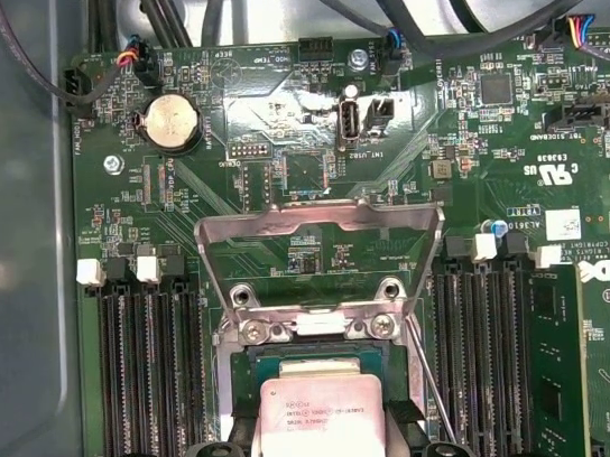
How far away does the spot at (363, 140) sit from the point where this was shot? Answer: 17.2 cm
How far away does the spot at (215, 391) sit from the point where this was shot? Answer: 16.5 cm
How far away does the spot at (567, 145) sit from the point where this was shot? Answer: 17.2 cm
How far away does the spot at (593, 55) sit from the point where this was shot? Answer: 17.4 cm
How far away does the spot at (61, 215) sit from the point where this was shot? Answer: 16.5 cm
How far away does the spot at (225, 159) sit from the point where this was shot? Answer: 17.1 cm
